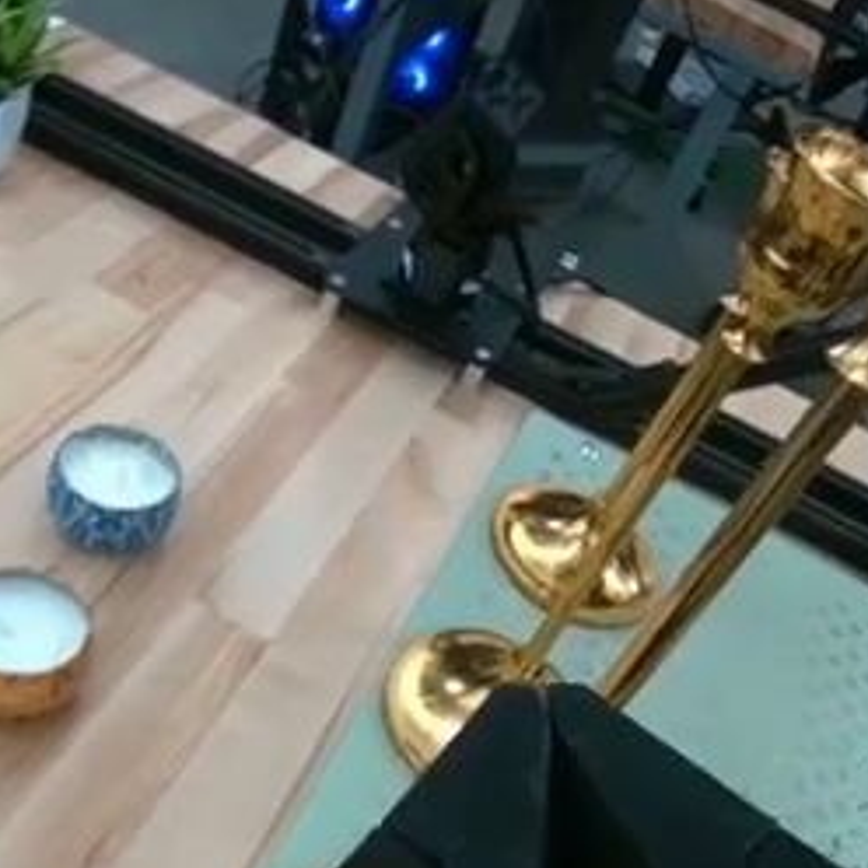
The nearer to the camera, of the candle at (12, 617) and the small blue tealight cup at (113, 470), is the candle.
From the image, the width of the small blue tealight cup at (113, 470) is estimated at 0.061 meters.
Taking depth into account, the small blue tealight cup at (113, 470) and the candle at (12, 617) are 0.105 meters apart.
